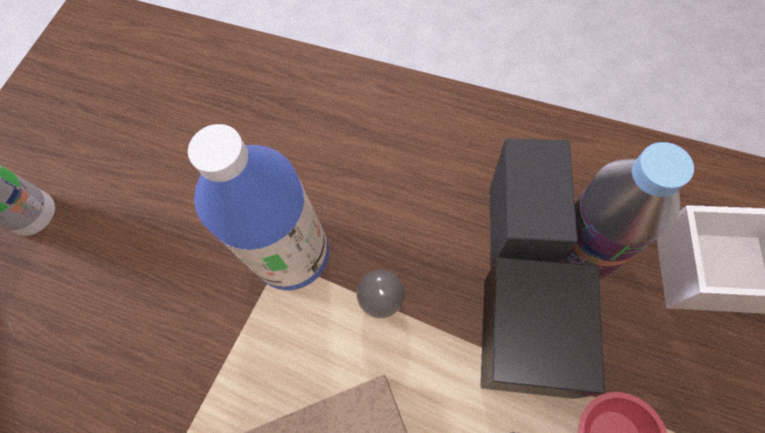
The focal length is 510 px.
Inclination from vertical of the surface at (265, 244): 0 degrees
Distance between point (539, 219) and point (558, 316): 0.068 m
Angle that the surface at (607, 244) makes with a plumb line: 0 degrees
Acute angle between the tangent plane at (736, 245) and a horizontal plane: 0 degrees
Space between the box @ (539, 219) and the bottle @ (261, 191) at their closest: 0.142 m
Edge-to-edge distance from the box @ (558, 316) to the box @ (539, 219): 0.008 m
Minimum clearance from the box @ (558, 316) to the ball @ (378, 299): 0.066 m
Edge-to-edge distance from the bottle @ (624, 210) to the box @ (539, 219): 0.005 m
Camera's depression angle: 68 degrees
